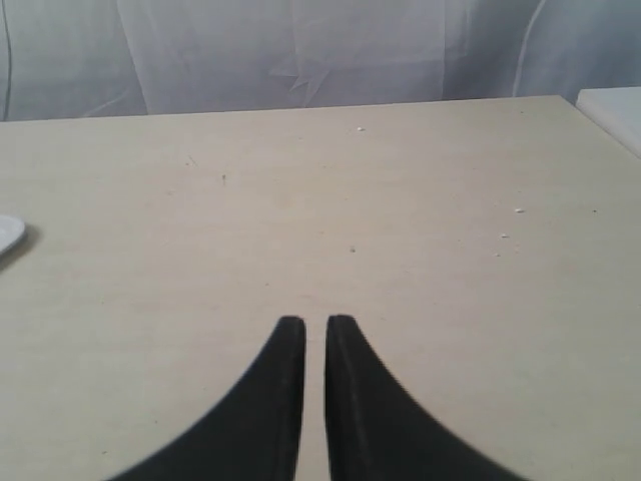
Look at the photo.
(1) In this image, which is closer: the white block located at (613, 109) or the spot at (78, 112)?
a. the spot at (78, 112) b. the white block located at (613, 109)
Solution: b. the white block located at (613, 109)
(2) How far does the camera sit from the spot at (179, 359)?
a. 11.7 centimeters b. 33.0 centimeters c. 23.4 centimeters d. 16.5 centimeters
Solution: b. 33.0 centimeters
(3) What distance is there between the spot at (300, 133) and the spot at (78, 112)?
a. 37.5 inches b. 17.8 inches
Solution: b. 17.8 inches
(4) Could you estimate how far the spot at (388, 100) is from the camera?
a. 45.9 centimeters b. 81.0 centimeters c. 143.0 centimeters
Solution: b. 81.0 centimeters
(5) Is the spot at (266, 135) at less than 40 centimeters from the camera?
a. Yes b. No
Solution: b. No
